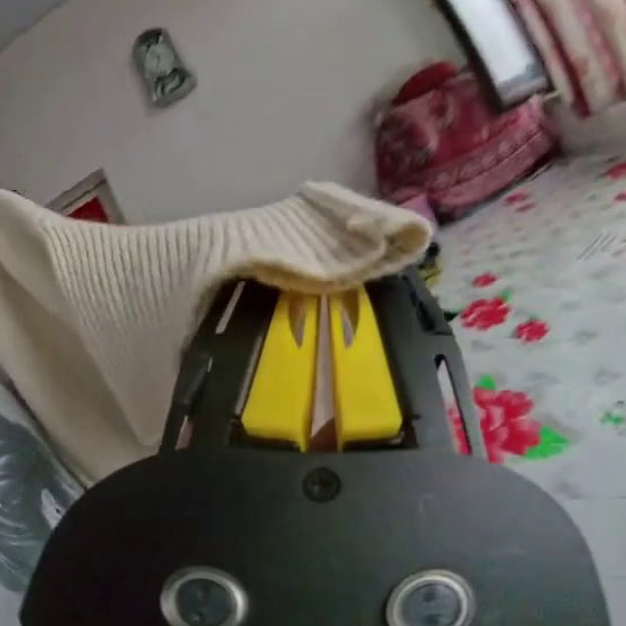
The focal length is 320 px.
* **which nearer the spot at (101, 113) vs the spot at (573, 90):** spot at (573, 90)
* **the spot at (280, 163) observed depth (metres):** 1.69
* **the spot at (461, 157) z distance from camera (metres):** 1.30
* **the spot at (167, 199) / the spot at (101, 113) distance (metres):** 0.73
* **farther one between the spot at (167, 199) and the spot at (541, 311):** spot at (167, 199)
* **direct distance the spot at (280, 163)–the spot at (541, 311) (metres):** 1.54
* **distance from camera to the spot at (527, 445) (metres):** 0.41
